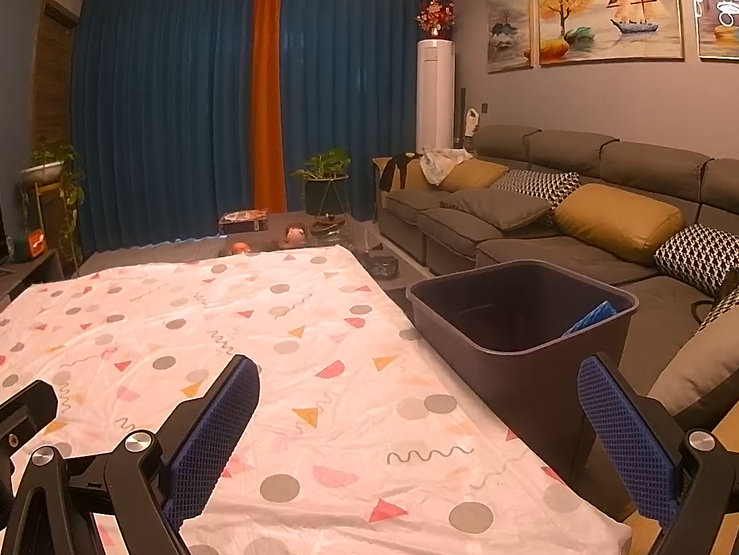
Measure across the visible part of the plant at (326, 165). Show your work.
Real span ≈ 24.8 cm
Opposite edges: (295, 176), (350, 158)
Apparent span = √((350 - 295)² + (176 - 158)²) = 58 px
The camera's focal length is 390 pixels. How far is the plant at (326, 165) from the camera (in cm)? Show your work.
Depth = focal length · real span / apparent span = 390 · 24.8 / 58 = 166.8 cm
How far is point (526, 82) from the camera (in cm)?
268.0
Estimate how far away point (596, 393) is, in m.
0.10
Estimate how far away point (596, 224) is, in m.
1.67
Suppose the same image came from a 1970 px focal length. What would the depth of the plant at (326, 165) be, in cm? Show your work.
Depth = focal length · real span / apparent span = 1970 · 24.8 / 58 = 842.3 cm
